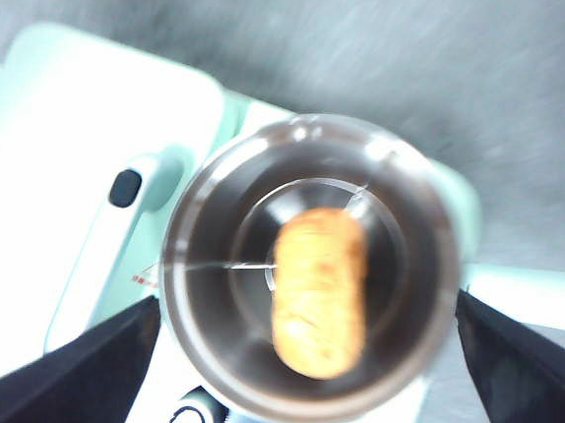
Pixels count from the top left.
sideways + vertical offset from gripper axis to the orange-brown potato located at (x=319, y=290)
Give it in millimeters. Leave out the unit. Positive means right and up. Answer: 5, -46
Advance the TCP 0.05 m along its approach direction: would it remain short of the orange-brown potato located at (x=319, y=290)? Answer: Yes.
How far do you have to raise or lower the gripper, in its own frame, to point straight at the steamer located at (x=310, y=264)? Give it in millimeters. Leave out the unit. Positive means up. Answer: -36
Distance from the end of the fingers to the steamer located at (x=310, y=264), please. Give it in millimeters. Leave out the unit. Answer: 96
